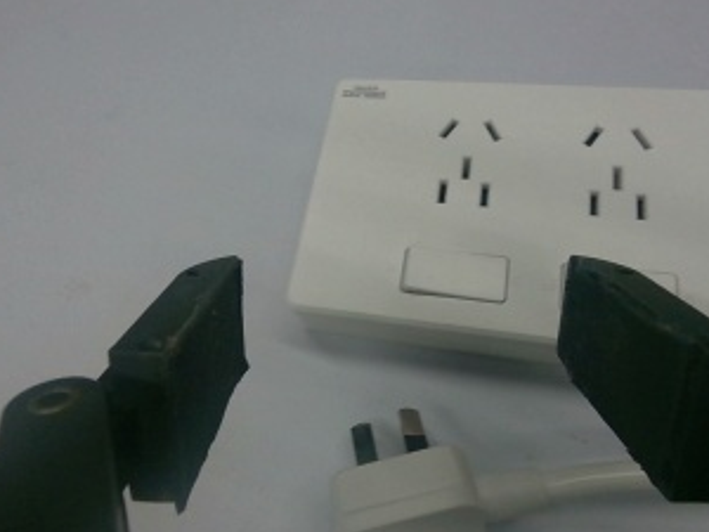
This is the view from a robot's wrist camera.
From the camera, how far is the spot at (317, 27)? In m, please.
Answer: That's 0.227 metres.
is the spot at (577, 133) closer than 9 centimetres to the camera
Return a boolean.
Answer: false
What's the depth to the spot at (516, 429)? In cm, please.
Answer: Close to 15.3 centimetres.
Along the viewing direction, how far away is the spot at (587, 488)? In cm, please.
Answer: I'd estimate 12.9 centimetres.
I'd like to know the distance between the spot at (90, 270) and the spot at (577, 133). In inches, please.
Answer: approx 7.1 inches
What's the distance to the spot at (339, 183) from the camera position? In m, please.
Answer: Close to 0.166 metres.
